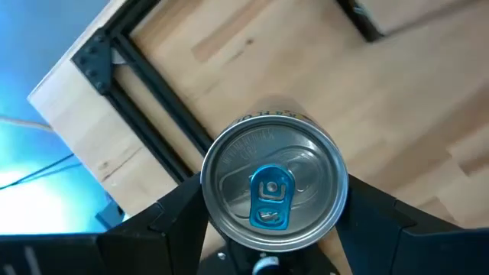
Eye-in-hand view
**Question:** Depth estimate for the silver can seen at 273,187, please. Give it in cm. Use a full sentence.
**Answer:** The distance between the camera and the silver can seen at 273,187 comes out to 8.2 centimeters.

